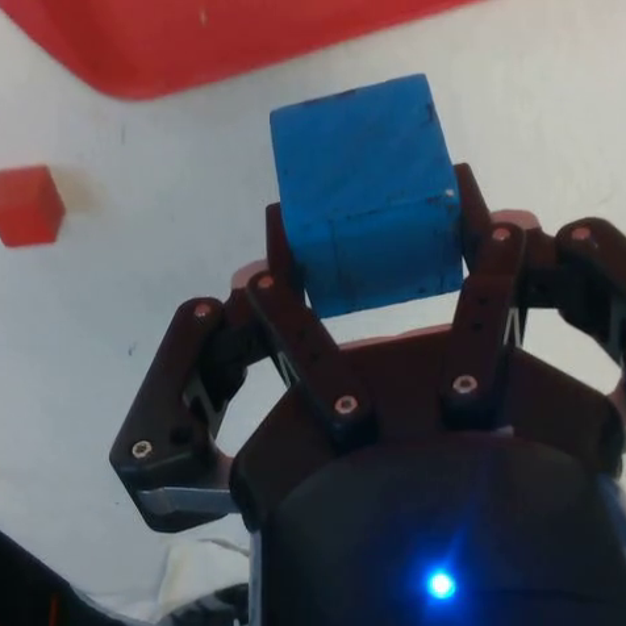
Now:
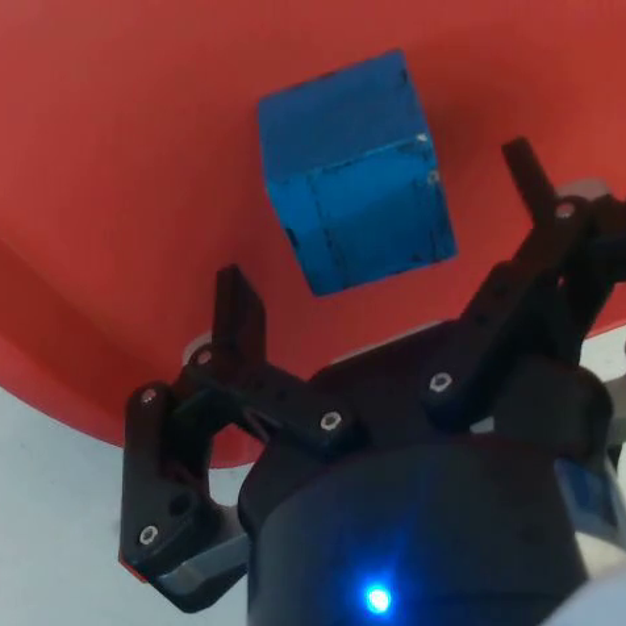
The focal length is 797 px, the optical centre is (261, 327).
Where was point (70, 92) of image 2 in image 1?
out of view
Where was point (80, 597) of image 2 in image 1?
out of view
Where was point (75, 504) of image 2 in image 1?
out of view
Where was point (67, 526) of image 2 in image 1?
out of view
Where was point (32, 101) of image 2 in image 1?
out of view
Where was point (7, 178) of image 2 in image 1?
out of view
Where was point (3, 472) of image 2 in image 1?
out of view
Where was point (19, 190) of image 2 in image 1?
out of view
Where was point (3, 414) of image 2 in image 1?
out of view
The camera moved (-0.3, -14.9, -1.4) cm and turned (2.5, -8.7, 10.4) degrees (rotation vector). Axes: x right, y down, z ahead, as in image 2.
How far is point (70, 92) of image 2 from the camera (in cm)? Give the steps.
Same point in image 1: out of view, so can't triangulate
Depth by eye ≈ 26.4 cm
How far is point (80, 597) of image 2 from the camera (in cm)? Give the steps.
Same point in image 1: out of view, so can't triangulate
Depth by eye ≈ 53.0 cm
